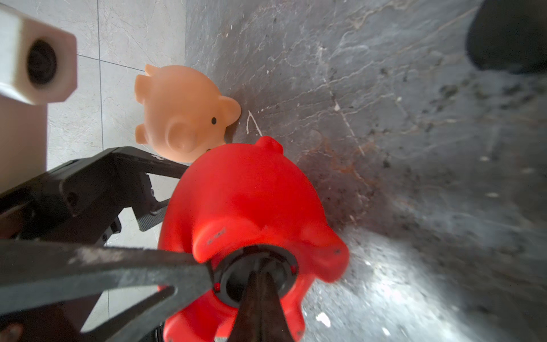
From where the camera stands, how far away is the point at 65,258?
2.47 inches

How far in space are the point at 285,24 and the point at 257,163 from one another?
0.138 m

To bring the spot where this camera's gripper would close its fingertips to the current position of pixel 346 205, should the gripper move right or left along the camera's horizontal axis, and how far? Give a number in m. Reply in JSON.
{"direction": "right", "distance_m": 0.053}

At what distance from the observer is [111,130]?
18.96 inches

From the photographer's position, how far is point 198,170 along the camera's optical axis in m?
0.099

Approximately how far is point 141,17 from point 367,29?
577 millimetres

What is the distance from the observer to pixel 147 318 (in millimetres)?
74

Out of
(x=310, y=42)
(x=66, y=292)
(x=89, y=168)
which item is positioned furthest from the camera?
(x=310, y=42)

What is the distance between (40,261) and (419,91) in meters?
0.161

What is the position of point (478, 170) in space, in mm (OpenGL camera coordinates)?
(86, 0, -76)

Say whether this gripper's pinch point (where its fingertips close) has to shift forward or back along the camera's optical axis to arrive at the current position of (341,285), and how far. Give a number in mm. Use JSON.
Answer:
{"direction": "forward", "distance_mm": 32}

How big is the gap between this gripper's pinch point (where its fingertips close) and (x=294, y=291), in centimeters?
2.0

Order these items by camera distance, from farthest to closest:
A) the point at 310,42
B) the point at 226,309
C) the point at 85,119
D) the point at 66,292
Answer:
the point at 85,119 → the point at 310,42 → the point at 226,309 → the point at 66,292

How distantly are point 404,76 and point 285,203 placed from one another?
0.278 feet

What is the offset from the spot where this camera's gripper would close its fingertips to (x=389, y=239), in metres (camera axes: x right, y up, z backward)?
(0.068, 0.016, -0.008)

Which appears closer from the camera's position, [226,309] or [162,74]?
[226,309]

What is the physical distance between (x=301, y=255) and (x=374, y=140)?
72 mm

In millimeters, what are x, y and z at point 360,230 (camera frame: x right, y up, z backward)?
(59, -33, -116)

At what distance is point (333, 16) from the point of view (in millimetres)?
129

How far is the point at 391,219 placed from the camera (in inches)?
4.03

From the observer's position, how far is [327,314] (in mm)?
137

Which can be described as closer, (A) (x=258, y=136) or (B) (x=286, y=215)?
(B) (x=286, y=215)

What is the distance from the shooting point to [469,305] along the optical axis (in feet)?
0.259

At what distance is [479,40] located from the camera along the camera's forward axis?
7.4 cm

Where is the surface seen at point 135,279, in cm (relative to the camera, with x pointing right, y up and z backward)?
(-4.6, -3.6, -6.9)

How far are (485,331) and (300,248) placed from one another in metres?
0.076

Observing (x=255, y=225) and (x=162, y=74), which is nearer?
(x=255, y=225)
